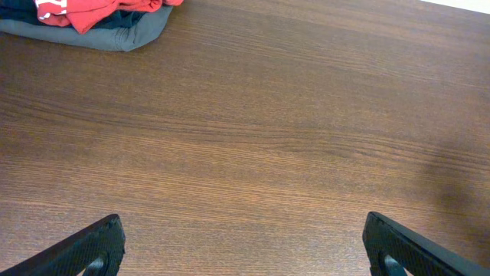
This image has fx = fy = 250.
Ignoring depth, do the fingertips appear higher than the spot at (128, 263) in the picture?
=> Yes.
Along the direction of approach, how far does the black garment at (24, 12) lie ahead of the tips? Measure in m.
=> Approx. 0.307 m.
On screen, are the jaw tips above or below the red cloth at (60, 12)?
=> Below.
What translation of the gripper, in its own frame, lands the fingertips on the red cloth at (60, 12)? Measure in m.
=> Left by 0.238 m, up by 0.078 m, forward by 0.282 m.
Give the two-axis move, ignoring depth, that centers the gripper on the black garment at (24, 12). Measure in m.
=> Left by 0.303 m, up by 0.078 m.
